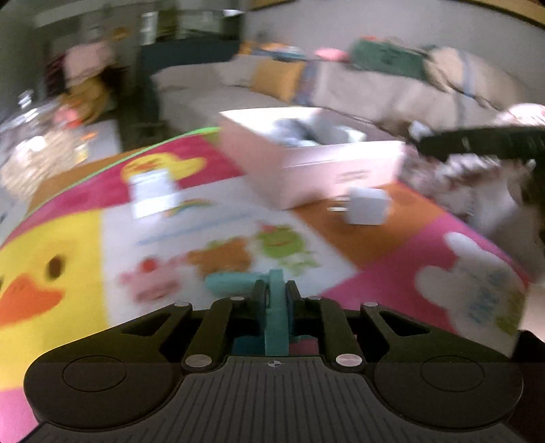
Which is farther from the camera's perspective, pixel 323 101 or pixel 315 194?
pixel 323 101

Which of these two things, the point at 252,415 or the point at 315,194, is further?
the point at 315,194

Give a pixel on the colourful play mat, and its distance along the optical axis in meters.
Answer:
(374, 272), 0.204 meters

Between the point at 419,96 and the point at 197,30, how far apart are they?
216.9 centimetres

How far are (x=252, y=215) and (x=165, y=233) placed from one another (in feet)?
0.296

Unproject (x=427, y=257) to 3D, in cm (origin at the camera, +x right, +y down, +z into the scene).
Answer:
(15.4, 3.2, 22.1)

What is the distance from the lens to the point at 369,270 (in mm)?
206

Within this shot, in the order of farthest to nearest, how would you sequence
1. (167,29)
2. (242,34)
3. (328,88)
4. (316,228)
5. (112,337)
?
(242,34) → (167,29) → (328,88) → (316,228) → (112,337)

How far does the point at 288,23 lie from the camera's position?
1.516 metres

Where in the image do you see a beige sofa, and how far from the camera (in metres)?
[374, 92], 0.974 metres

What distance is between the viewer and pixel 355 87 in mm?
1053

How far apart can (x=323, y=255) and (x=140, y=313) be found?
0.156 meters

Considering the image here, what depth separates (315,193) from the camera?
28.3 cm

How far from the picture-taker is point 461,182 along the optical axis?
40.2cm

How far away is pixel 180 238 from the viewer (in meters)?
0.225

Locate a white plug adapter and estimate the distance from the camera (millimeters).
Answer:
(366, 206), 249 millimeters

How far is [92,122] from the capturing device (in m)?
1.469

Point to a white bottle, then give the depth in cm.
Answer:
(153, 191), 25.7 cm

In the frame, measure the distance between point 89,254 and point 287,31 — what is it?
6.784 feet

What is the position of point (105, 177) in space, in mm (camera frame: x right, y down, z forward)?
(-249, -70, 314)

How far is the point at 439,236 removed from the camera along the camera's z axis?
0.250 metres
